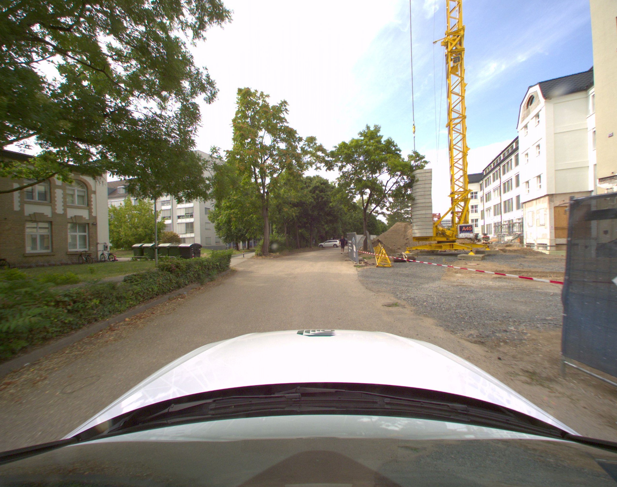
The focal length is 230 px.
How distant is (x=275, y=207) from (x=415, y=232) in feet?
41.5

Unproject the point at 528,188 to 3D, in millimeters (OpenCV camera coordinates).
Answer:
(29894, -7287, 32010)

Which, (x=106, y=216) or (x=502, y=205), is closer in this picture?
(x=106, y=216)

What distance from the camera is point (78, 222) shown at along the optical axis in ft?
60.8

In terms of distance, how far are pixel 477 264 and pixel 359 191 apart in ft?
36.3

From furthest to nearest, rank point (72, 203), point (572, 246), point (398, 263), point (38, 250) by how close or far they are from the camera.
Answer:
1. point (72, 203)
2. point (38, 250)
3. point (398, 263)
4. point (572, 246)

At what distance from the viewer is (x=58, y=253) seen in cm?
1752

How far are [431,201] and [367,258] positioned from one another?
20.7 feet

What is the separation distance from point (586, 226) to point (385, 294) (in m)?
4.58

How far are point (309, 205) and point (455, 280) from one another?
1966 cm

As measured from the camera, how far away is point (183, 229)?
47.7 meters

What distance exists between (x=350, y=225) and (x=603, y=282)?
66831mm

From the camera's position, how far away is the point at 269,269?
12300 millimetres

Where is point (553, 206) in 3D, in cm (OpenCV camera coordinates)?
(2808, -411, 2699)

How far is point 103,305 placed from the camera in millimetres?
4210

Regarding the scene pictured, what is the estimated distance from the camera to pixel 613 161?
1648 cm

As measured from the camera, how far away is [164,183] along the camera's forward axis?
566 centimetres

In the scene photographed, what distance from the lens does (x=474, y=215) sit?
67.3 meters

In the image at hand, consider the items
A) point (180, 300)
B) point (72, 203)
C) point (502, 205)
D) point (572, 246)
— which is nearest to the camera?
point (572, 246)

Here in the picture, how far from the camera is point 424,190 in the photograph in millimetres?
17333

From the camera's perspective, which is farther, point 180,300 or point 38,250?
point 38,250

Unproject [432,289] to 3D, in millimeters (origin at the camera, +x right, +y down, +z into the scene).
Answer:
(3710, 1470, 7163)

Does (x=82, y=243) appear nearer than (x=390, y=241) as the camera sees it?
Yes
